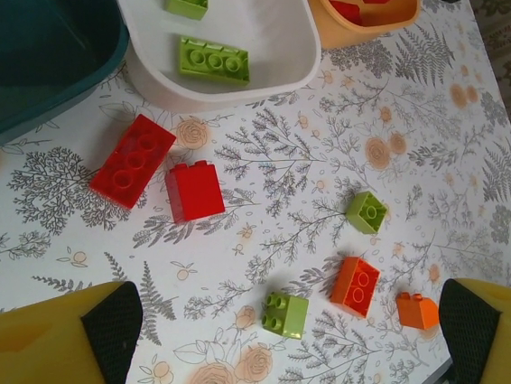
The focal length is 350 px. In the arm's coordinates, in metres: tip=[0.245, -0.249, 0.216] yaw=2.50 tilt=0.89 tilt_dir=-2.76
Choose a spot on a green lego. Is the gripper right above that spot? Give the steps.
Green lego: pixel (285, 315)
Where the gripper would land: (142, 278)
Offset right in the picture ≈ 0.105 m
Offset up in the picture ≈ -0.030 m
Picture right, in the arm's axes = (cos(yaw), sin(yaw)) = (cos(2.50), sin(2.50)) = (-0.801, 0.598)
Picture up, in the arm's axes = (-sin(yaw), cos(yaw)) = (-0.598, -0.801)
Move = offset right × picture right + offset up × picture up = 0.105 × (-0.801, 0.598) + (-0.030) × (-0.598, -0.801) = (-0.066, 0.087) m
Goal = tip + move = (0.245, -0.249) + (-0.066, 0.087) = (0.179, -0.162) m
Length of the move = √((-0.066)² + 0.087²) = 0.109 m
Lined up (within 0.02 m)? 0.109 ≥ 0.02, so no
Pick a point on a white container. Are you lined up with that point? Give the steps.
White container: pixel (253, 4)
Where the gripper would land: (142, 278)
Offset right in the picture ≈ 0.080 m
Offset up in the picture ≈ 0.261 m
Picture right, in the arm's axes = (cos(yaw), sin(yaw)) = (cos(2.50), sin(2.50)) = (-0.801, 0.598)
Picture up, in the arm's axes = (-sin(yaw), cos(yaw)) = (-0.598, -0.801)
Move = offset right × picture right + offset up × picture up = 0.080 × (-0.801, 0.598) + 0.261 × (-0.598, -0.801) = (-0.220, -0.161) m
Goal = tip + move = (0.245, -0.249) + (-0.220, -0.161) = (0.025, -0.410) m
Length of the move = √((-0.220)² + (-0.161)²) = 0.273 m
Lined up (within 0.02 m)? 0.273 ≥ 0.02, so no
